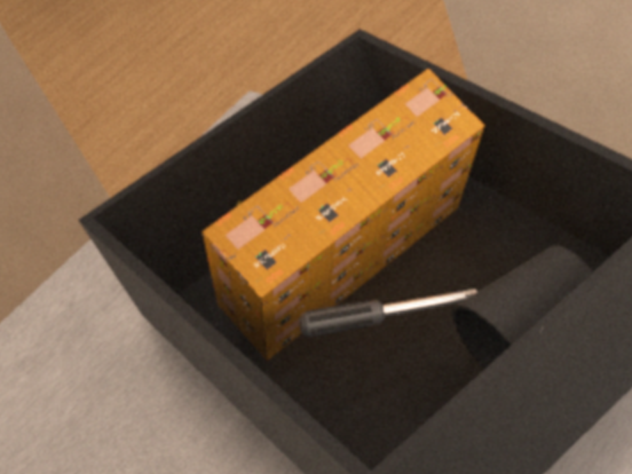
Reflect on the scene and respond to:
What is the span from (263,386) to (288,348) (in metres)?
0.185

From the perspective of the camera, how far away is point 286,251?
0.781 m

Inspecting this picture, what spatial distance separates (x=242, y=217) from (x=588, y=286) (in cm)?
25.1

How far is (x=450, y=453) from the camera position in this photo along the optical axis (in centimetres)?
67.2

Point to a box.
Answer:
(341,212)

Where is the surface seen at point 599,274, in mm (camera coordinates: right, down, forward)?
(183, 25, 696)

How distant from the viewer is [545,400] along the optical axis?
0.710m

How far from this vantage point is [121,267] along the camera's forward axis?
2.956 feet

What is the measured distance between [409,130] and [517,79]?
69.2 centimetres

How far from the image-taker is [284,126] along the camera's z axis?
0.997 metres

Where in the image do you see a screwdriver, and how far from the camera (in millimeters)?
(368,313), 781 millimeters

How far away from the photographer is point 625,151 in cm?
142.7

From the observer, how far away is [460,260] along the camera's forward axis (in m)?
0.918

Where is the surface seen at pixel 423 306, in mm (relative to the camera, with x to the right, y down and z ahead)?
(77, 50, 794)

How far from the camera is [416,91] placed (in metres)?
0.832
